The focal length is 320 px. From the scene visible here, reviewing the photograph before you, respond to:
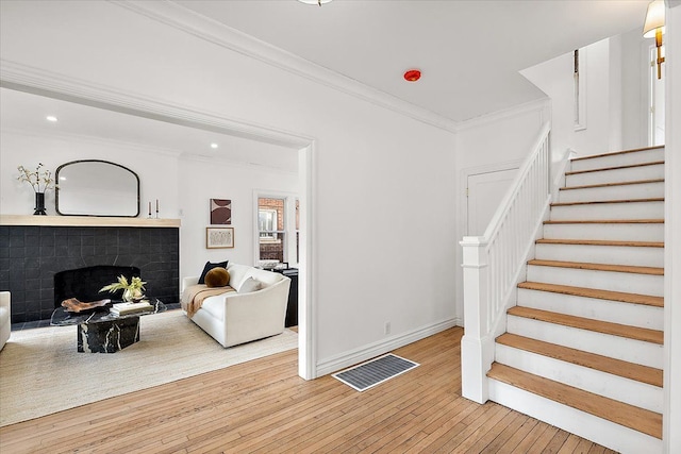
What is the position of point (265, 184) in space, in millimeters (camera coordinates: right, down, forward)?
(-1616, -917, 6875)

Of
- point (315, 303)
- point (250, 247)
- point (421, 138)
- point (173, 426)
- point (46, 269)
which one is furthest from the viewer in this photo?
point (250, 247)

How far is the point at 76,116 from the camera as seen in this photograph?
3967 mm

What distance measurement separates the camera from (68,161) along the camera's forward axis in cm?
473

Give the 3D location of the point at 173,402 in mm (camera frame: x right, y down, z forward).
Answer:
(-1250, 1318, 2396)

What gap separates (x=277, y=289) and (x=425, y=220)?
6.36 feet

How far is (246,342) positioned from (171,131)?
3117mm

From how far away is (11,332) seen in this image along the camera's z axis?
155 inches

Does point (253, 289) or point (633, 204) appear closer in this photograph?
point (633, 204)

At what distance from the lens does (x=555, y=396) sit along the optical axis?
6.64 feet

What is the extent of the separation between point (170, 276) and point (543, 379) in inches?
215

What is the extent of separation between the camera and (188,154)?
5.83 meters

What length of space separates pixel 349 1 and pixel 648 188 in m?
3.07

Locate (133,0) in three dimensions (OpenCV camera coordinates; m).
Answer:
(-1.18, -1.29, 1.82)

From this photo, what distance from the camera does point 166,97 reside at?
1964 mm

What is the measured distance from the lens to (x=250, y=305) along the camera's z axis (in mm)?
3590

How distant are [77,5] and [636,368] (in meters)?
3.83

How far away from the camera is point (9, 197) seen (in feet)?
14.4

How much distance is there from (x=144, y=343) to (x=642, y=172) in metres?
5.46

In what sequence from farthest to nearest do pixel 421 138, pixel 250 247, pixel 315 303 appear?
1. pixel 250 247
2. pixel 421 138
3. pixel 315 303

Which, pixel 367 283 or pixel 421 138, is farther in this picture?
pixel 421 138

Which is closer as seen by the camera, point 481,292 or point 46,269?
point 481,292

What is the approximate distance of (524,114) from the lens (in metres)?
3.54
